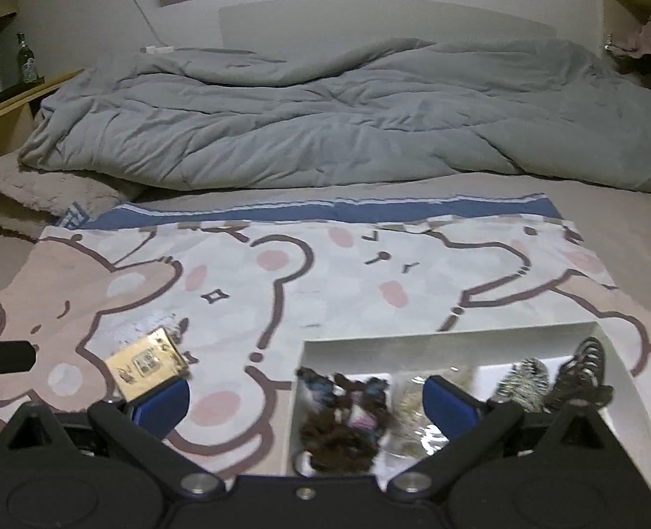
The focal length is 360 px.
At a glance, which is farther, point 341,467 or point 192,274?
point 192,274

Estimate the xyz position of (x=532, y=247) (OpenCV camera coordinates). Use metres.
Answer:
(0.305, -0.030, 0.474)

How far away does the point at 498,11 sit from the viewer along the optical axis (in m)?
0.905

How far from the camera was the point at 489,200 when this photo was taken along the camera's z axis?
24.07 inches

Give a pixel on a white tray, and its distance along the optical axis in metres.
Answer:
(447, 340), 0.316 metres

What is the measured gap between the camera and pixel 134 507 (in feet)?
0.135

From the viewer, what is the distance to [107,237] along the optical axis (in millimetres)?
546

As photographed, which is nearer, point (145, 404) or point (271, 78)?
point (145, 404)

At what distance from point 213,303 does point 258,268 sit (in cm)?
8.0

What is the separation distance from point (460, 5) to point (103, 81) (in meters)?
1.111

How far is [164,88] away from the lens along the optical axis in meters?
0.778

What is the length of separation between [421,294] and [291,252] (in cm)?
18.6

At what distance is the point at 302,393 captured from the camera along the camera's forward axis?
0.920 feet

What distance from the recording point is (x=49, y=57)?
3.087ft

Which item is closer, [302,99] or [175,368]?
[175,368]

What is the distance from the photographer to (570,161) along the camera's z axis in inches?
26.35

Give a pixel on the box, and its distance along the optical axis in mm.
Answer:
(146, 365), 317 mm

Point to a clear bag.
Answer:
[413, 413]

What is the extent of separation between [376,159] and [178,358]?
1.751ft

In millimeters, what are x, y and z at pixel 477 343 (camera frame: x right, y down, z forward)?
(144, 73, 317)
